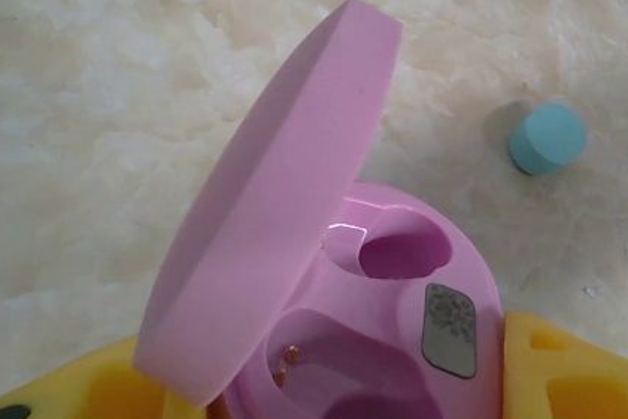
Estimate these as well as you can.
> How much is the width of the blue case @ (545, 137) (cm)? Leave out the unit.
4.2
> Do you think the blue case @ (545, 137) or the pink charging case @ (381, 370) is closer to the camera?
pink charging case
